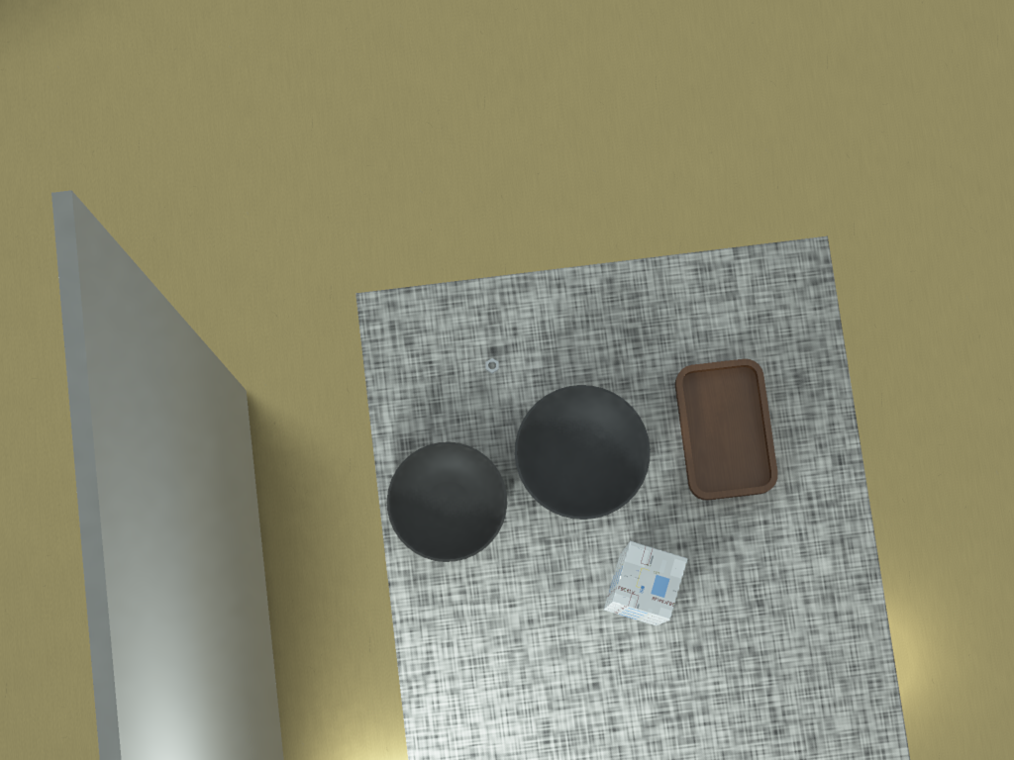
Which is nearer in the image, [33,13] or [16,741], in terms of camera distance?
[16,741]

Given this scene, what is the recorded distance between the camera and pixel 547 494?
2.279m

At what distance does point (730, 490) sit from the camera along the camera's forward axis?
2282mm

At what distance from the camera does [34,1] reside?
10.163 ft

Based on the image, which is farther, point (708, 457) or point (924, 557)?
point (924, 557)

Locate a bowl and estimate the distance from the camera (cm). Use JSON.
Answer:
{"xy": [447, 502], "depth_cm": 229.4}

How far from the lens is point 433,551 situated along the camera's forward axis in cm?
226.6

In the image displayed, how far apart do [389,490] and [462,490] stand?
98mm

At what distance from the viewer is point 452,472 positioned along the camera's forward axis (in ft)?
7.545

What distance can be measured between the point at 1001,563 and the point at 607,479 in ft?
3.083

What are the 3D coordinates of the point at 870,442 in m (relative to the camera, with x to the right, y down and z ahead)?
(0.590, 0.102, 2.970)

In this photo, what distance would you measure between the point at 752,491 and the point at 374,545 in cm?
84.9

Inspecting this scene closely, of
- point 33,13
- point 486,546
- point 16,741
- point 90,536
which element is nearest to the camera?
point 90,536

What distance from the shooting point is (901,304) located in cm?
300.8

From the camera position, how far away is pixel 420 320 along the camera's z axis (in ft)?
7.669

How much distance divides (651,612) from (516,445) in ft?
0.974

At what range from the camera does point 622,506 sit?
7.355 feet

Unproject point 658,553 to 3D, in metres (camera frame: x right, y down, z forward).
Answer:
(0.172, 0.198, 2.087)
